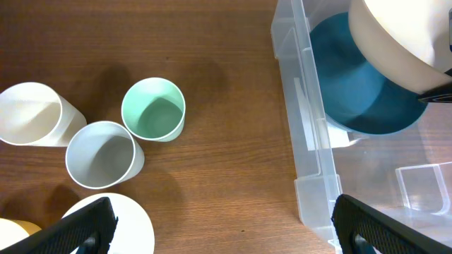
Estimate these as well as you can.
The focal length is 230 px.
Is the claim 'the blue bowl at [369, 104] is not on the right side of the photo' correct? -> No.
Which side of the blue bowl at [369, 104] would you tap to send it away from the middle of the picture, right or left? -> Left.
